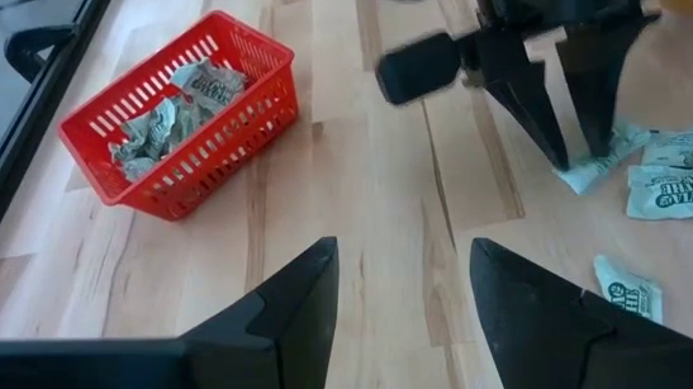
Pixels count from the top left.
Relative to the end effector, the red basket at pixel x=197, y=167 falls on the left.
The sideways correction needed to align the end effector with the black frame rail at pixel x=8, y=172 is 32 cm left.
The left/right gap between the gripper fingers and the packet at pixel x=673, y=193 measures 15 cm right.
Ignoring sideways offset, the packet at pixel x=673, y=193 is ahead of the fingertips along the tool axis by 11 cm.
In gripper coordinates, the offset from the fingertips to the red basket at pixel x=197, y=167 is 13 cm left, 3 cm down and 16 cm forward.
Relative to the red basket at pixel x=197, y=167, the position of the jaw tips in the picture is lower.
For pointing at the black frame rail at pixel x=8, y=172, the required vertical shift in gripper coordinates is down.
